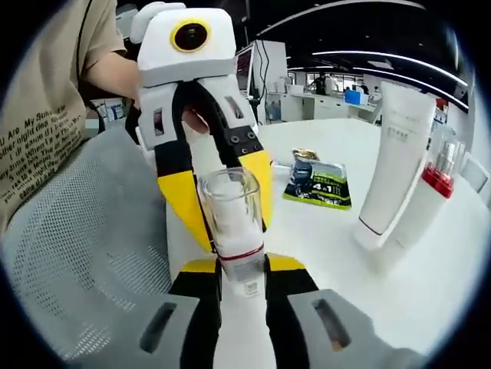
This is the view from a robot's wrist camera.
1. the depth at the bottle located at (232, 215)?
Relative to the camera, the bottle located at (232, 215) sits at a depth of 7 centimetres.
